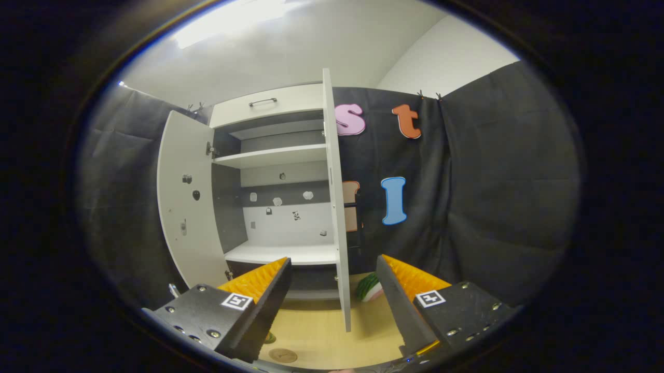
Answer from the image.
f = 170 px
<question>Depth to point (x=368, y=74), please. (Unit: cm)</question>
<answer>about 175.2cm</answer>
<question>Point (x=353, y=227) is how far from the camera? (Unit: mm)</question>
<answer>about 918mm</answer>
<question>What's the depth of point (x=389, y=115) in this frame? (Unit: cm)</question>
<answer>about 89.8cm</answer>
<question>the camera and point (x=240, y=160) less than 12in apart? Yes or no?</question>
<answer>no</answer>
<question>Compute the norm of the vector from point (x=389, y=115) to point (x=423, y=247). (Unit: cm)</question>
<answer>about 98.8cm</answer>
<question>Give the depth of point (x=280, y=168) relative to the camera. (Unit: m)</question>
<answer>about 0.808m</answer>
